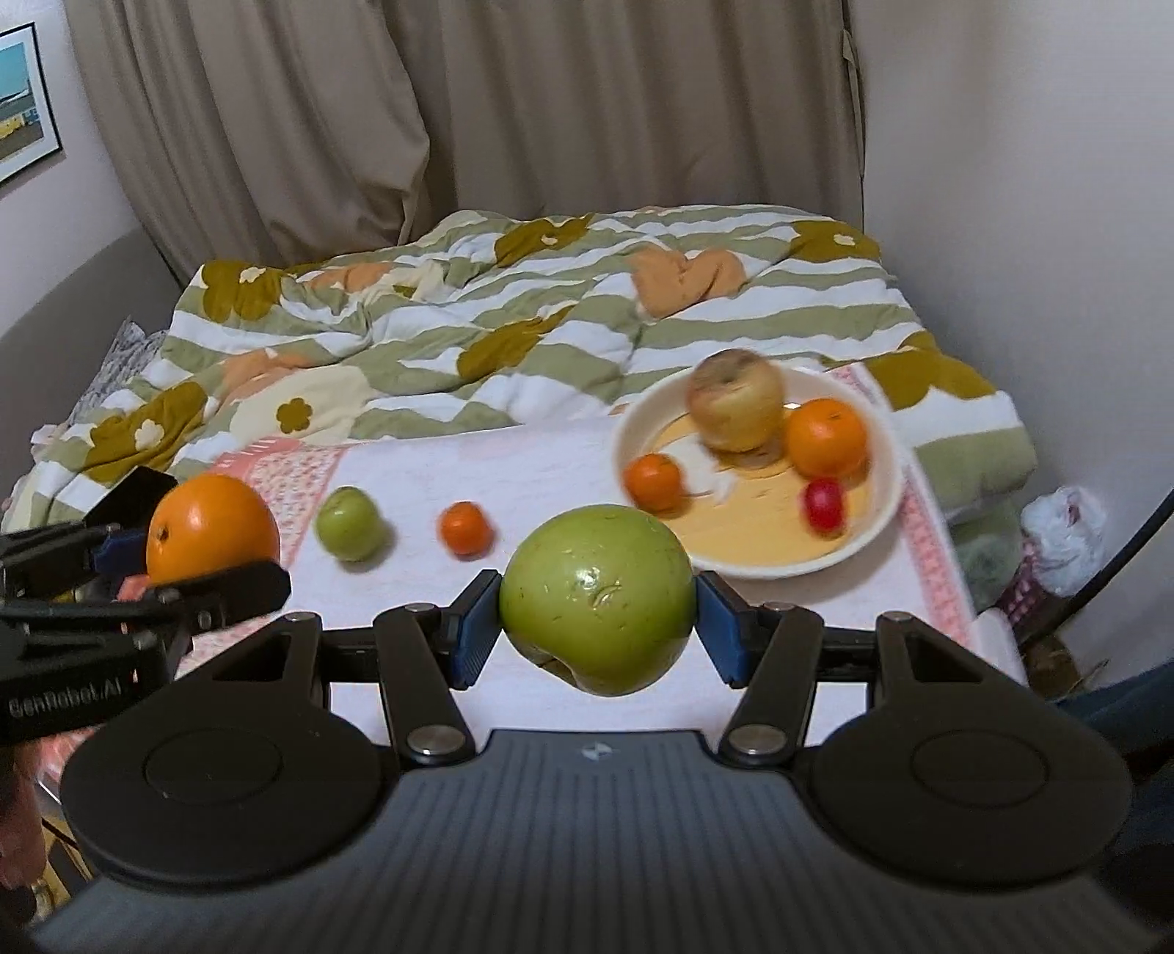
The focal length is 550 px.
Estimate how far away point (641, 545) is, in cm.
12.2
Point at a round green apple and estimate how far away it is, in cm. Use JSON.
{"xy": [596, 591], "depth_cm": 11.4}
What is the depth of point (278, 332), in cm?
100.1
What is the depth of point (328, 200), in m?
1.252
